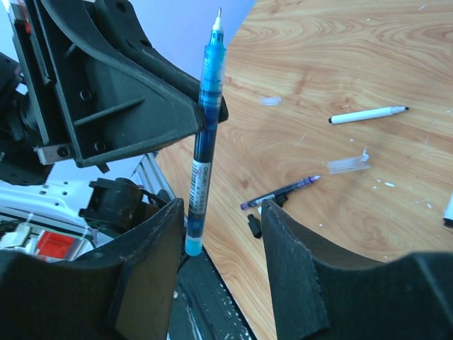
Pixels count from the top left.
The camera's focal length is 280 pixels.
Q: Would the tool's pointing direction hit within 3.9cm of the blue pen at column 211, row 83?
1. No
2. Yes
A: 1
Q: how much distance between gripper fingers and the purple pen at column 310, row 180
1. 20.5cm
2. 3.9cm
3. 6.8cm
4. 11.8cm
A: 1
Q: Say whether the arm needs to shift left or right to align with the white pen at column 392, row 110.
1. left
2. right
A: 2
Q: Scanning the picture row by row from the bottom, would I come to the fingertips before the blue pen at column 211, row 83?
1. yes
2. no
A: 1
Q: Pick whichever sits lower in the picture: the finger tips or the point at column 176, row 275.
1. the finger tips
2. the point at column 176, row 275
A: 2
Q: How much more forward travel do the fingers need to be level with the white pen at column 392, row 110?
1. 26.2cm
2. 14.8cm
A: 2
